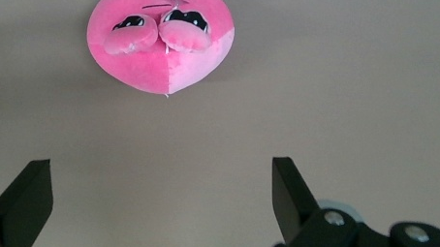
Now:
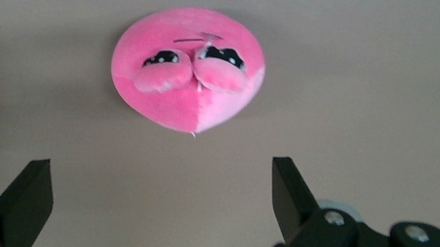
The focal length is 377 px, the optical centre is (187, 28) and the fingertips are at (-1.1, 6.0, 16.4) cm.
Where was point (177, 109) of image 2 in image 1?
[148, 72]
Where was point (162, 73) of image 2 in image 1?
[128, 36]
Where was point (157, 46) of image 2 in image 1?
[126, 13]
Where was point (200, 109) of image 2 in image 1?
[169, 71]
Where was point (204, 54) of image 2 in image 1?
[168, 17]
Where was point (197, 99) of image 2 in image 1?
[165, 61]
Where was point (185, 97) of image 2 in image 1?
[154, 59]
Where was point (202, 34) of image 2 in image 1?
out of view
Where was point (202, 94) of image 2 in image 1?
[169, 56]
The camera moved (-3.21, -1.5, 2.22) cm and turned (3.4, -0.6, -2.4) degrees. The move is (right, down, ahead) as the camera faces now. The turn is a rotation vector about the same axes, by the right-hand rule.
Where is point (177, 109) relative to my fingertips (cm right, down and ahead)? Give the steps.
In image 1: (148, 72)
Lens distortion: small
Corrected for the turn = (148, 72) rotated by (-3.4, 0.6, 2.4) degrees = (149, 93)
Parallax in x = 149 − 177 = -28 px
Pixels from centre = 149 − 187 = -38 px
Depth = (focal length × move right − pixels from centre × move ahead) ÷ parallax = (377 × (-3.21) − (-38) × 2.22) ÷ (-28) = (-1210.17 − (-84.36)) ÷ (-28) = -1125.81 ÷ (-28) = 40.2 cm
Right of the camera = (x − centre x) × depth ÷ focal length = (177 − 187) × 40.2 ÷ 377 = -1.1 cm
Down from the camera = (y − centre y) × depth ÷ focal length = (109 − 28) × 40.2 ÷ 377 = 8.6 cm
From the fingertips = (right, down, depth) − fingertips = (-1.1, 8.6, 40.2) − (-1.1, 6.0, 16.4) = (0.0, 2.6, 23.8) cm
Would the fingertips close on that exact spot? no
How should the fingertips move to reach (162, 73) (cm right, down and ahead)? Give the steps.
In image 1: (128, 36)
Lens distortion: small
Corrected for the turn = (128, 36) rotated by (-3.4, 0.6, 2.4) degrees = (131, 56)
Parallax in x = 131 − 162 = -31 px
Pixels from centre = 131 − 187 = -56 px
Depth = (focal length × move right − pixels from centre × move ahead) ÷ parallax = (377 × (-3.21) − (-56) × 2.22) ÷ (-31) = (-1210.17 − (-124.32)) ÷ (-31) = -1085.85 ÷ (-31) = 35.0 cm
Right of the camera = (x − centre x) × depth ÷ focal length = (162 − 187) × 35.0 ÷ 377 = -2.3 cm
Down from the camera = (y − centre y) × depth ÷ focal length = (73 − 28) × 35.0 ÷ 377 = 4.2 cm
From the fingertips = (right, down, depth) − fingertips = (-2.3, 4.2, 35.0) − (-1.1, 6.0, 16.4) = (-1.2, -1.8, 18.6) cm
Would the fingertips close on that exact spot? no
